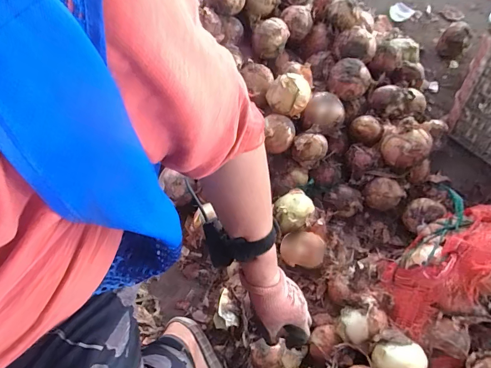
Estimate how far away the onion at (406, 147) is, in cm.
69.0
